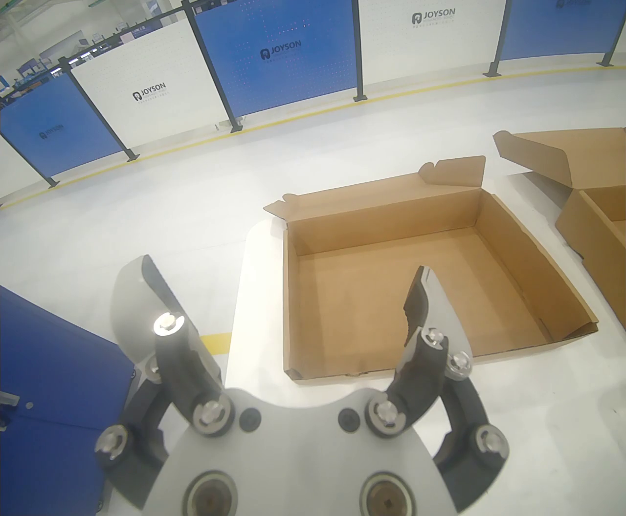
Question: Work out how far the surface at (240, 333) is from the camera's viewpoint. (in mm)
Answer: 345 mm

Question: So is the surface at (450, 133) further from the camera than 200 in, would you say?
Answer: no

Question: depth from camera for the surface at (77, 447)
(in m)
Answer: 0.729 m

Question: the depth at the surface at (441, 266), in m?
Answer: 0.348 m

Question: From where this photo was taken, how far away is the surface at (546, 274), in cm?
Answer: 25.5 cm

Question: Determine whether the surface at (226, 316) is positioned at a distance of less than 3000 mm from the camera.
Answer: yes

